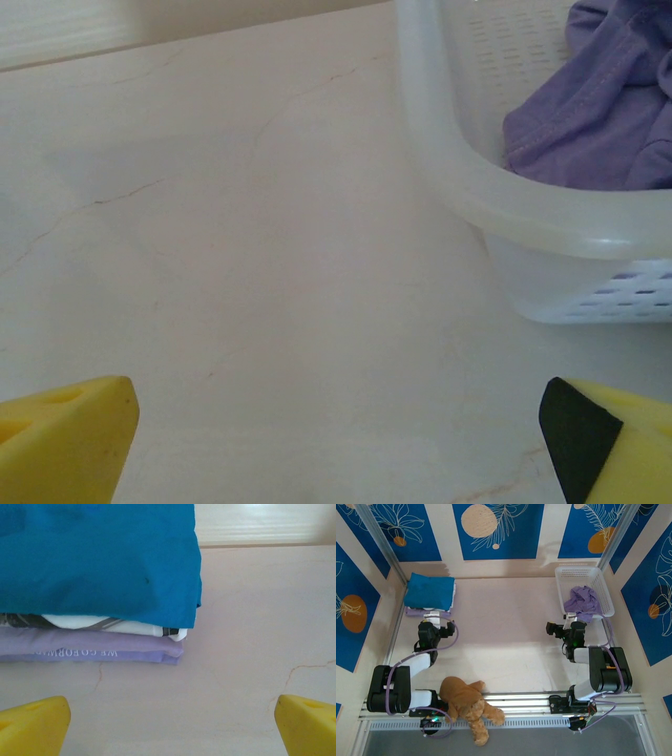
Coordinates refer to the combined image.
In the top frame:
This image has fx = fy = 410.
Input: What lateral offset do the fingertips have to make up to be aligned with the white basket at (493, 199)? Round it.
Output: Close to 3 centimetres right.
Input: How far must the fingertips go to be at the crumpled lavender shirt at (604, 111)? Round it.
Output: 19 centimetres from the fingertips.
